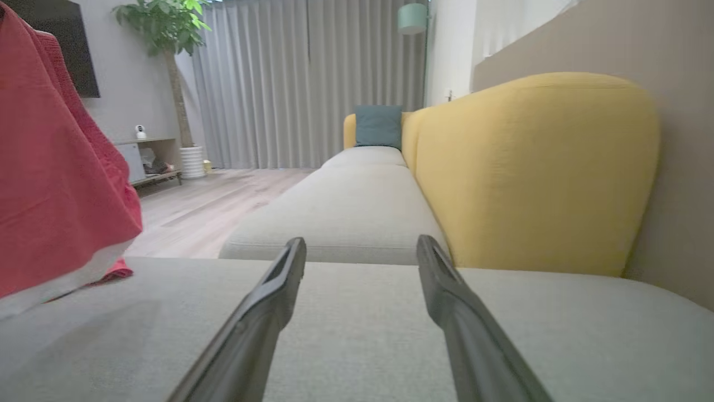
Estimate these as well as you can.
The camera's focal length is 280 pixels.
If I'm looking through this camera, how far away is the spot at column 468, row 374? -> 6.2 cm.
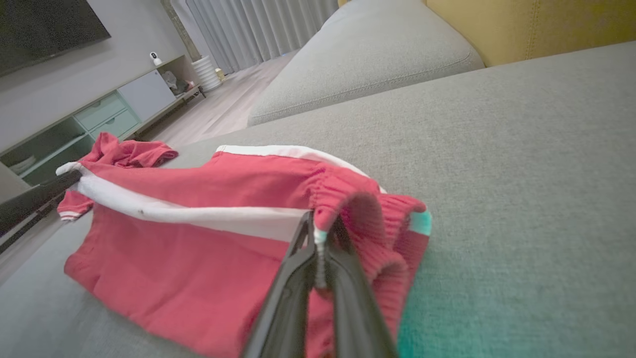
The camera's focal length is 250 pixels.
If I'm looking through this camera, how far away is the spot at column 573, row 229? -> 12.0 cm.
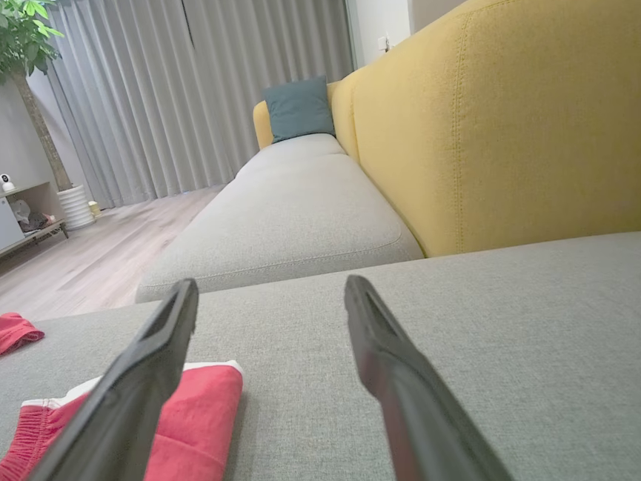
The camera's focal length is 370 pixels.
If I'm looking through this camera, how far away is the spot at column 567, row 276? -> 37.8 cm.
